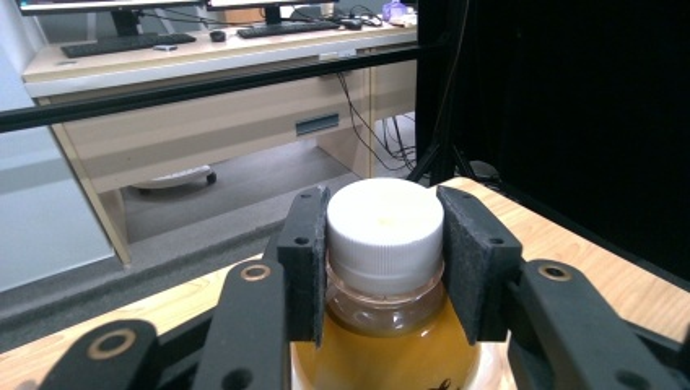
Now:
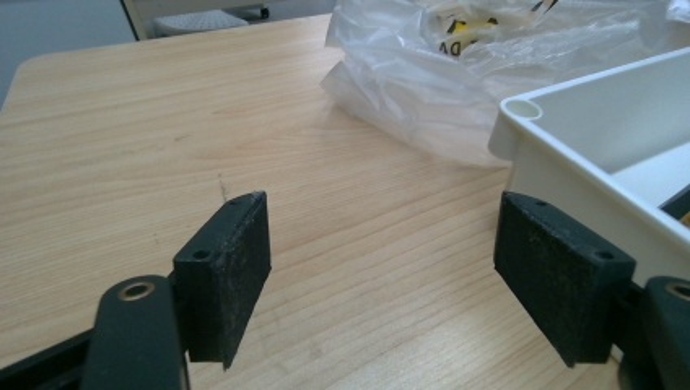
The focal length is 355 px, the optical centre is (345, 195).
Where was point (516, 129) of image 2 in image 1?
out of view
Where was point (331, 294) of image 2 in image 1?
out of view
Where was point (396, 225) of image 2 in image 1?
out of view
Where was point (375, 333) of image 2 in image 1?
out of view
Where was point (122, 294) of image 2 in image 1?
on the gripper
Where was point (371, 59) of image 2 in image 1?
out of view
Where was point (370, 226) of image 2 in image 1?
out of view
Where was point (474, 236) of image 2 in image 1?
out of view
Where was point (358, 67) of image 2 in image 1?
out of view
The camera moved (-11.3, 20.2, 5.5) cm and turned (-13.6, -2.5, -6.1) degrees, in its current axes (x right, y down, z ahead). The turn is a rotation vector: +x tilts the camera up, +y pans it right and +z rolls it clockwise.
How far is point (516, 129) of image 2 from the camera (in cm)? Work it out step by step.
Match in image 1: out of view, so can't triangulate
Depth ≈ 16.1 cm
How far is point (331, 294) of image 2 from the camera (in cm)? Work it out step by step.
Match in image 1: out of view, so can't triangulate
Depth ≈ 18.6 cm
